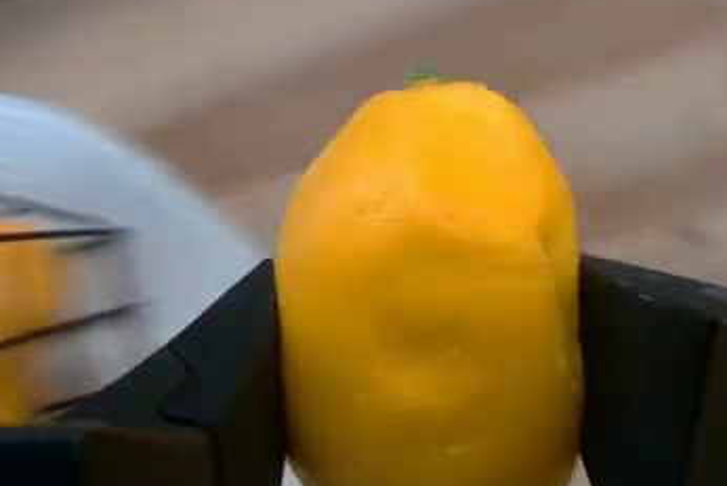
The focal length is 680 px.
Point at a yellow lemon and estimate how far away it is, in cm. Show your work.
Position in the image: (431, 312)
Endpoints: (280, 317), (578, 307)
Span in pixels = sqrt((578 - 280)^2 + (317 - 307)^2) = 298 px
Physical span ≈ 3.8 cm
Distance from the camera = focal length * physical span / span in pixels = 680 * 3.8 / 298 = 8.7 cm
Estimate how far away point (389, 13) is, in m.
0.207
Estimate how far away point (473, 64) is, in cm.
19.9
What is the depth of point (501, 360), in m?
0.081
